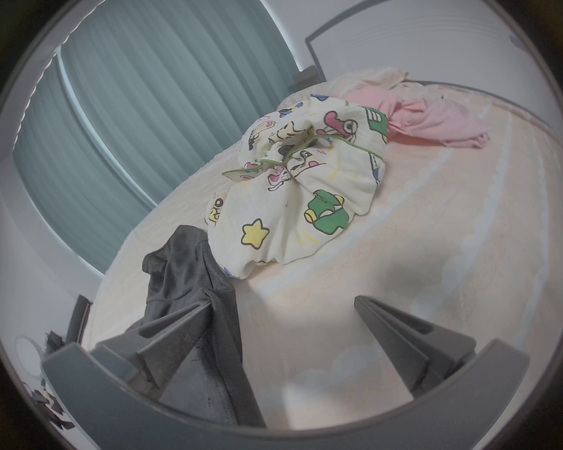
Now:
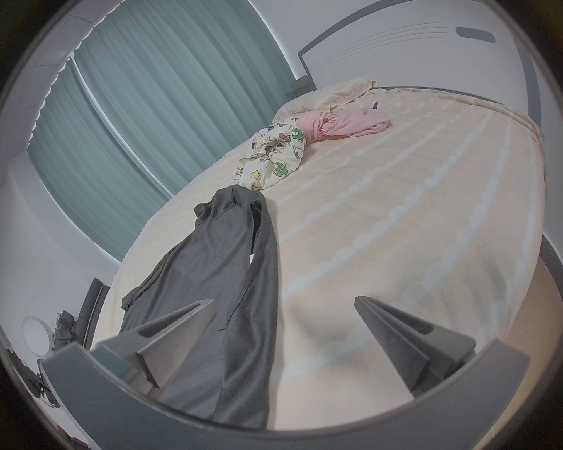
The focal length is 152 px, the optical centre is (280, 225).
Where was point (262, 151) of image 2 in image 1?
[273, 156]
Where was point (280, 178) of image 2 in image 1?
[330, 236]
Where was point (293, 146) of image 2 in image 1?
[369, 151]
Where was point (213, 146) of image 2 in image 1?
[202, 148]
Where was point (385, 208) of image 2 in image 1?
out of view
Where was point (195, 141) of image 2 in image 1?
[181, 142]
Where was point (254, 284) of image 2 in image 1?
out of view
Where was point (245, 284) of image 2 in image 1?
out of view
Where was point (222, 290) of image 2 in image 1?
out of view
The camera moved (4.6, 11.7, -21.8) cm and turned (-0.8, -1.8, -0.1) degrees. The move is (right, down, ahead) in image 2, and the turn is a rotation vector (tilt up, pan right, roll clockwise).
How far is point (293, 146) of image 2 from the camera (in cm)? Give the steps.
Match in image 1: (369, 151)
Lens distortion: too large to triangulate
Depth by eye ≈ 32.1 cm
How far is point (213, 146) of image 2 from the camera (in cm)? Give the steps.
Match in image 1: (202, 148)
Lens distortion: too large to triangulate
Depth by eye ≈ 135.7 cm
